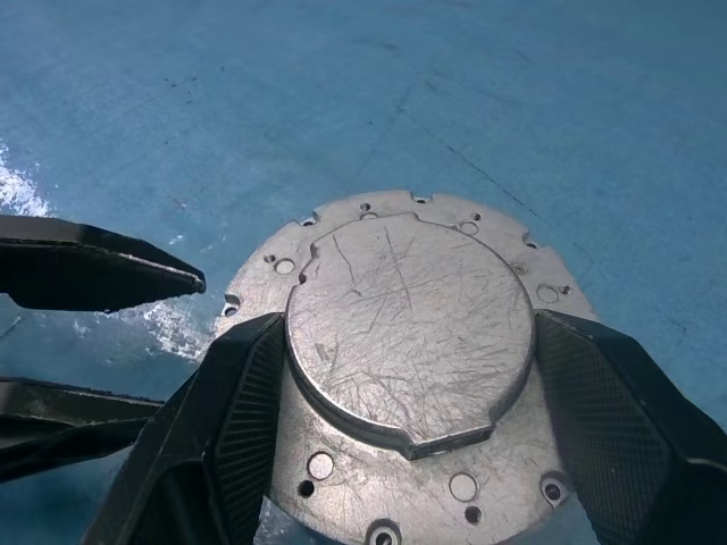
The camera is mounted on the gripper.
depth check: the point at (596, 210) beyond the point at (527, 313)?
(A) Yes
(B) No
(A)
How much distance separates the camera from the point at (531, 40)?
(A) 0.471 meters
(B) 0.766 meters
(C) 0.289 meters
(C)
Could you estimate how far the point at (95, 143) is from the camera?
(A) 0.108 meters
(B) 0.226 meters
(B)
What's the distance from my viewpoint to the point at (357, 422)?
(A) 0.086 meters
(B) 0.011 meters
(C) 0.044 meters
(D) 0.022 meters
(A)
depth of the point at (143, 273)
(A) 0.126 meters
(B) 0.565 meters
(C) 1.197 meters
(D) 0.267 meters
(A)
